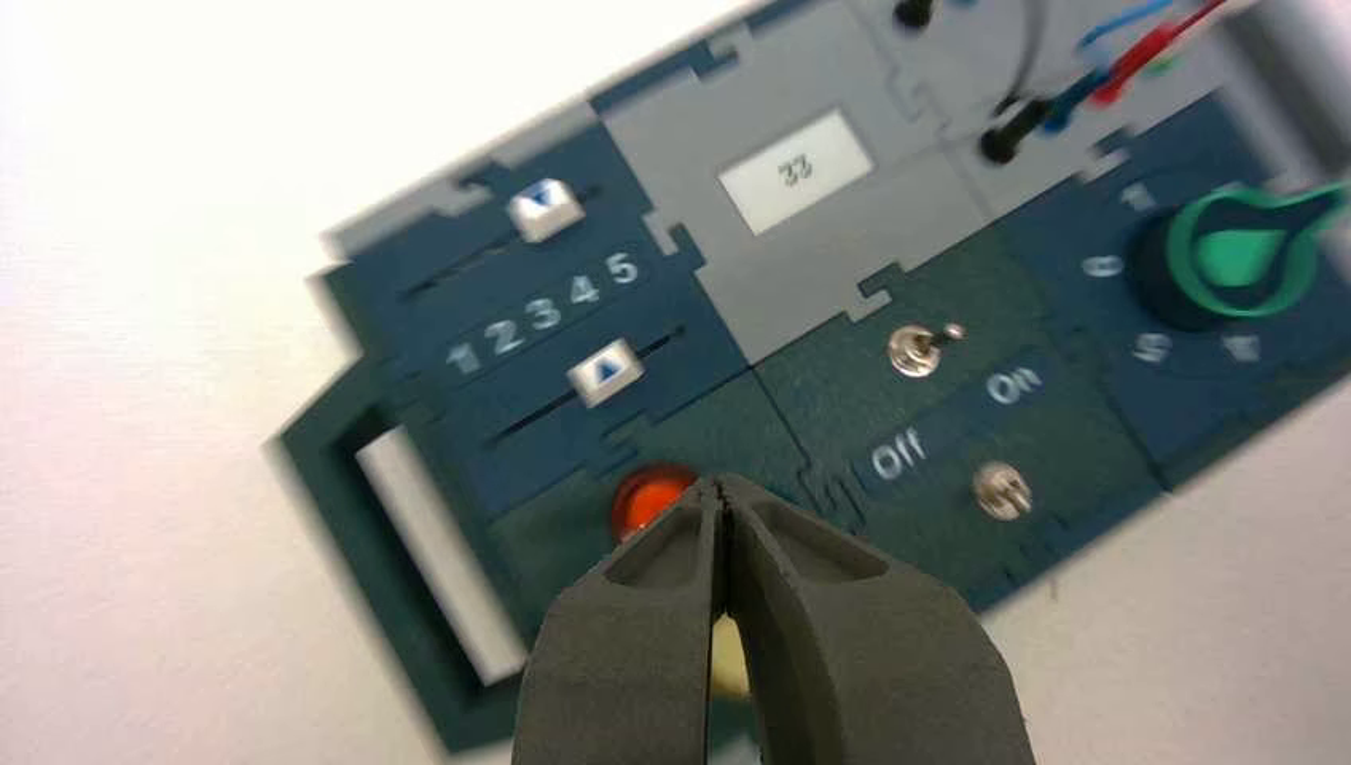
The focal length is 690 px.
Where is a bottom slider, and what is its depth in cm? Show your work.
Location: (607, 368)
Edges: (577, 391), (635, 354)
Span in the image = √((635 - 577)² + (391 - 354)²) = 69 px
Physical span ≈ 2.2 cm
Distance from the camera = focal length × physical span / span in the image = 690 × 2.2 / 69 = 22.0 cm
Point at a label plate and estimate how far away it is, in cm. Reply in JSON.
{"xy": [794, 169], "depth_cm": 23.7}
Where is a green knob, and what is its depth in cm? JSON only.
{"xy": [1237, 257], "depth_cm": 21.6}
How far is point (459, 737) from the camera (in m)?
0.213
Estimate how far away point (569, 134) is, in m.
0.234
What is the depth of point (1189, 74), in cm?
24.5
